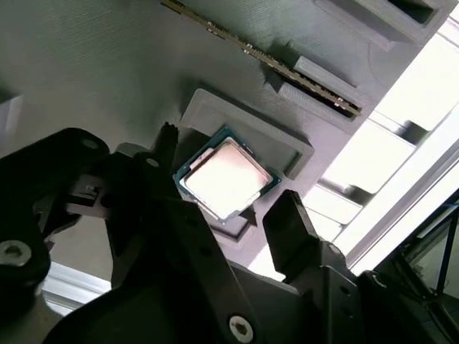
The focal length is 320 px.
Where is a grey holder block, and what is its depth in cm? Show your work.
Position in the image: (281, 148)
Edges: (189, 104), (307, 161)
Apparent span = √((307 - 189)² + (161 - 104)²) = 131 px
Real span ≈ 5.7 cm
Distance = focal length × real span / apparent span = 320 × 5.7 / 131 = 13.9 cm
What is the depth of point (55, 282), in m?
0.21
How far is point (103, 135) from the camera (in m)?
0.15
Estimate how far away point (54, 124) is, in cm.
14.9
